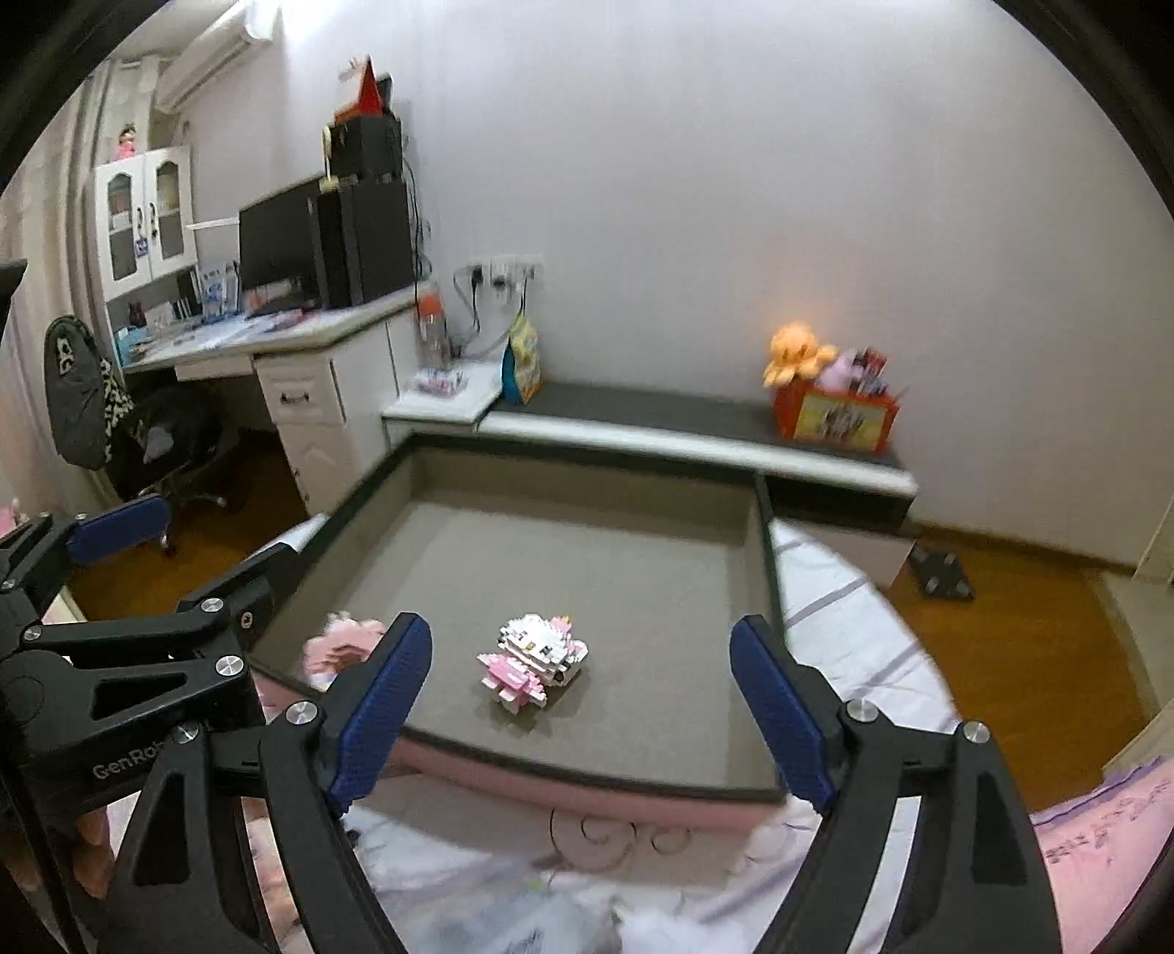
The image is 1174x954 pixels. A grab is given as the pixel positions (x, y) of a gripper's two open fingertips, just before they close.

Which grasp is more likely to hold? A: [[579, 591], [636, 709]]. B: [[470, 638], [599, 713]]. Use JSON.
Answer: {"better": "B", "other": "misses"}

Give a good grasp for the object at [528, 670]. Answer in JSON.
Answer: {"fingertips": [[492, 639], [583, 700]]}

